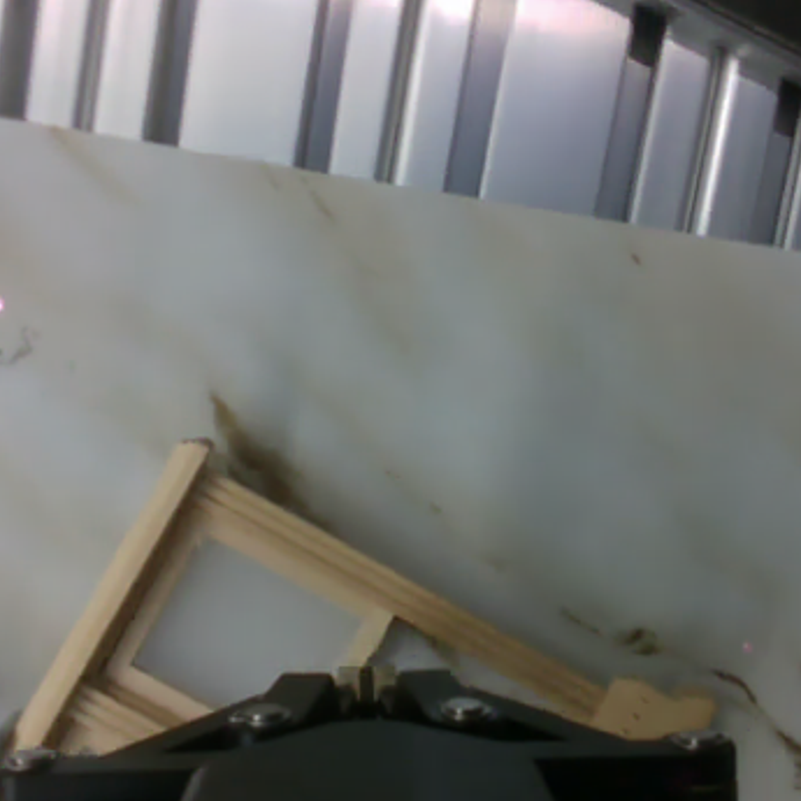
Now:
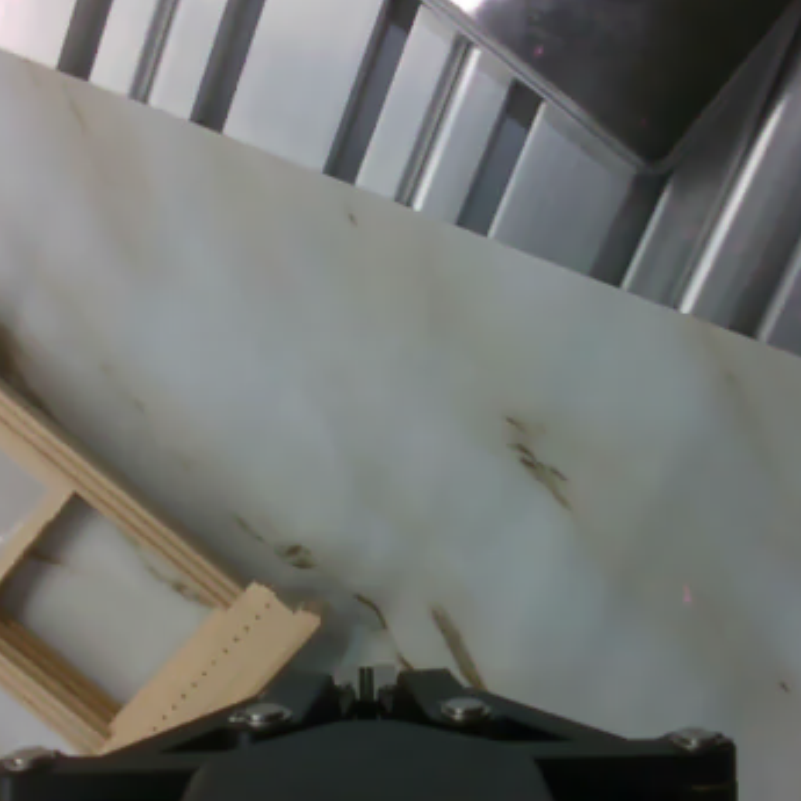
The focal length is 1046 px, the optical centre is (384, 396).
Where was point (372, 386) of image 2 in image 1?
[691, 433]
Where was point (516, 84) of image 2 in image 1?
[786, 83]
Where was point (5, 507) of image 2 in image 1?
[309, 650]
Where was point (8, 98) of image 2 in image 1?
[240, 208]
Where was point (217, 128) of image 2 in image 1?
[472, 194]
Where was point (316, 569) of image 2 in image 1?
[665, 653]
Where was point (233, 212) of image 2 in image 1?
[506, 279]
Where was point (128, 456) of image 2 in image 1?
[435, 565]
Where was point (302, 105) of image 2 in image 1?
[559, 154]
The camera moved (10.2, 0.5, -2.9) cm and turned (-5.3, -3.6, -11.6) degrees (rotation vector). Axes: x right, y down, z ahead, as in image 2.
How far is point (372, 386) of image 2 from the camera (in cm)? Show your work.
Match in image 1: (691, 433)
Lens distortion: small
With the camera's turn undone = (691, 433) rotated by (5.3, 3.6, 11.6) degrees = (759, 405)
Shift in x = 759 − 372 = 387 px
Pixels from centre = 759 − 384 = 375 px
Depth = (focal length × move right − pixels from centre × move ahead) / shift = (1046 × 10.2 − 375 × (-2.9)) / 387 = (10669.2 − (-1087.5)) / 387 = 11756.7 / 387 = 30.4 cm
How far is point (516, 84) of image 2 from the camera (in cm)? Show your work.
Match in image 1: (786, 83)
Lens distortion: small
With the camera's turn undone = (786, 83) rotated by (5.3, 3.6, 11.6) degrees = (945, 65)
Shift in x = 945 − 516 = 429 px
Pixels from centre = 945 − 384 = 561 px
Depth = (focal length × move right − pixels from centre × move ahead) / shift = (1046 × 10.2 − 561 × (-2.9)) / 429 = (10669.2 − (-1626.9)) / 429 = 12296.1 / 429 = 28.7 cm
